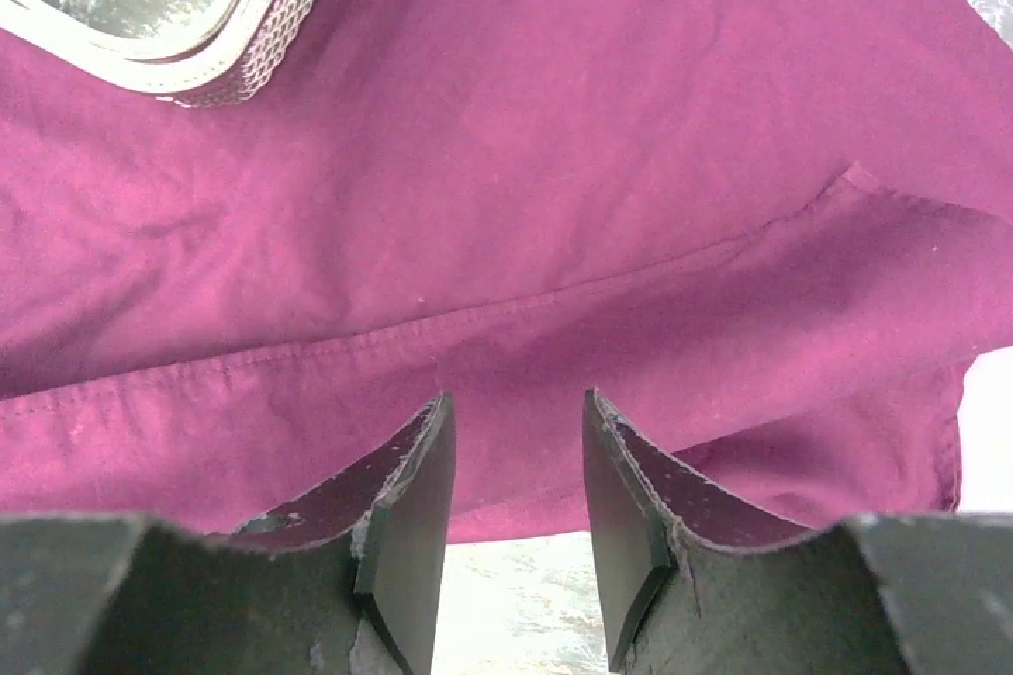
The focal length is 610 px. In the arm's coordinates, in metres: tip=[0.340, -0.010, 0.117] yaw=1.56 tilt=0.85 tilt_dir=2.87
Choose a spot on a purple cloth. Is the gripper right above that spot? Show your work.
Purple cloth: at (504, 211)
Where the gripper would land: (454, 366)
Gap right in the image: about 0.023 m
Gap up in the image: about 0.062 m
Image right, in the arm's axes = (cos(yaw), sin(yaw)) = (cos(1.56), sin(1.56)) = (0.011, 1.000)
Image up, in the arm's axes = (-sin(yaw), cos(yaw)) = (-1.000, 0.011)
Move = gap right * image right + gap up * image up = 0.023 * (0.011, 1.000) + 0.062 * (-1.000, 0.011) = (-0.062, 0.024) m
Target = tip + move = (0.340, -0.010) + (-0.062, 0.024) = (0.278, 0.014) m
Length of the move = sqrt((-0.062)^2 + 0.024^2) = 0.066 m
Lined up (within 0.02 m)? 0.066 >= 0.02, so no
